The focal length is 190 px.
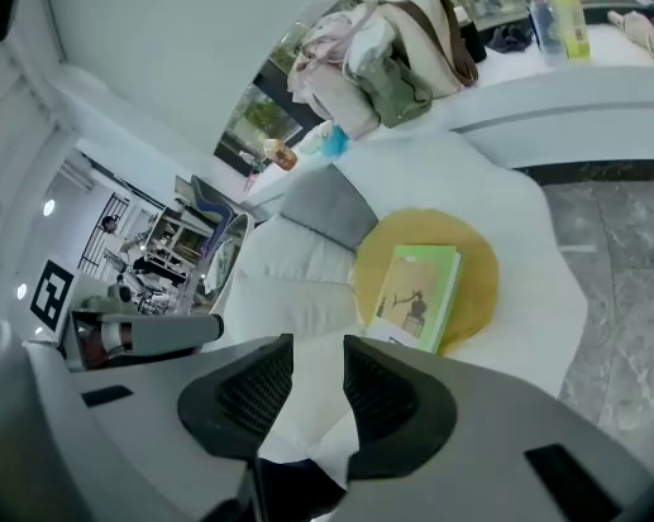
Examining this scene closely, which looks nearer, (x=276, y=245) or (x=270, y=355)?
(x=270, y=355)

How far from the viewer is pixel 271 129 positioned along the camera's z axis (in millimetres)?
1159

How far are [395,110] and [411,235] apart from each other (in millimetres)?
305

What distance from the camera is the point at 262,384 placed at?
0.259ft

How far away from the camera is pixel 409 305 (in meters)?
0.36

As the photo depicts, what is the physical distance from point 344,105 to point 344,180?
9.05 inches

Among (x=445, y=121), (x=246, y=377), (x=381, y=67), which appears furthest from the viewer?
(x=445, y=121)

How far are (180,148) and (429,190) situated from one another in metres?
1.68

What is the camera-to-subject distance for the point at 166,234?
6.885ft

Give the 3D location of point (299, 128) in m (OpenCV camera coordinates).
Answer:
(-0.151, -0.745, 0.919)

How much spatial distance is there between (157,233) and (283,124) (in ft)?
7.05

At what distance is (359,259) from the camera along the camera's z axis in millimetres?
591

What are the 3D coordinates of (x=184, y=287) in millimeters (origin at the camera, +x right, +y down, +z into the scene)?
(-2087, 433, 2404)

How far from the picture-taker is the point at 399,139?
46.6 centimetres

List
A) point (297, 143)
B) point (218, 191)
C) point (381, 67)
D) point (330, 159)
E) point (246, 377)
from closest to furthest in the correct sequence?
point (246, 377)
point (381, 67)
point (330, 159)
point (297, 143)
point (218, 191)

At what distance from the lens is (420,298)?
13.32 inches

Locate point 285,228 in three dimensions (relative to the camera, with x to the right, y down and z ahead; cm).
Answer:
(-13.6, -10.7, 60.7)

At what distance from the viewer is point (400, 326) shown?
1.184ft

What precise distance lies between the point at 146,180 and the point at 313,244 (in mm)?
2676

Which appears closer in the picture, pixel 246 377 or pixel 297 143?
pixel 246 377

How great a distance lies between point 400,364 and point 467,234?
16.47 inches

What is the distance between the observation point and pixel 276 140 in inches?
30.36

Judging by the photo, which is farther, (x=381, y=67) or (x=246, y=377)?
(x=381, y=67)
